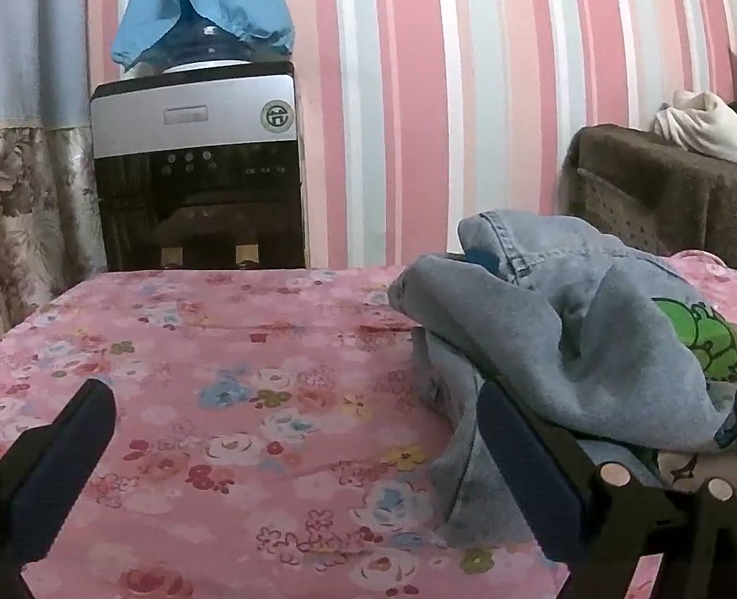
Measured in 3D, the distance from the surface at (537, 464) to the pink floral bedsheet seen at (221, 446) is 22.6 centimeters.
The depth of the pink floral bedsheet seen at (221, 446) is 26.1 centimeters.
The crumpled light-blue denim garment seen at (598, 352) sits 18.6 centimeters from the camera.
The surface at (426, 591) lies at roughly 16.5 centimeters from the camera.
